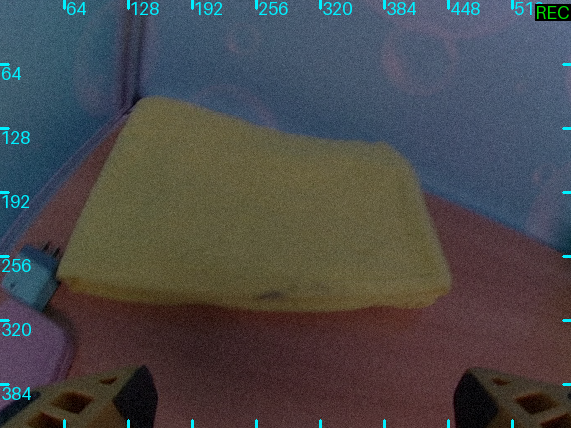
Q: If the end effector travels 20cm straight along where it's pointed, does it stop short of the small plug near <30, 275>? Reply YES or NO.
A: NO
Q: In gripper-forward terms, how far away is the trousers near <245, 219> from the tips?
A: approximately 21.4cm
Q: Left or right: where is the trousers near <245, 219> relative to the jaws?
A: left
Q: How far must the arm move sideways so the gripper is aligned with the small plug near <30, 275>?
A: left 22.2cm
